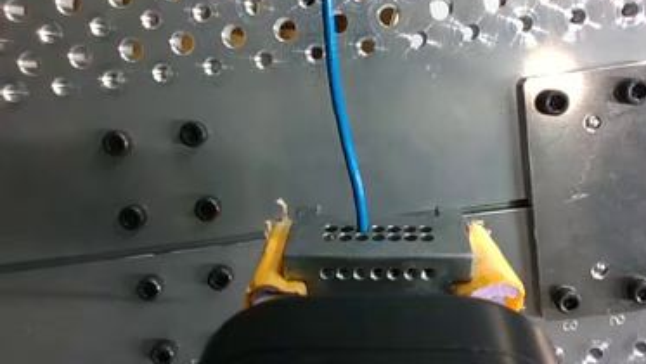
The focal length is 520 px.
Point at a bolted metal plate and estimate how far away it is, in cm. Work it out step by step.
Pixel: (587, 189)
Endpoints: (588, 69), (596, 314)
Apparent size = sqrt((596 - 588)^2 + (314 - 69)^2) = 245 px
True size: about 10.0 cm
Depth = focal length * true size / apparent size = 520 * 10.0 / 245 = 21.2 cm
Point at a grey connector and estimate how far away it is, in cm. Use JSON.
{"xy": [378, 250], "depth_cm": 11.1}
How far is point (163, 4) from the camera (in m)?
0.198
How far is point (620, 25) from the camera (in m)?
0.200
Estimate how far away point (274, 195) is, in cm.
21.2
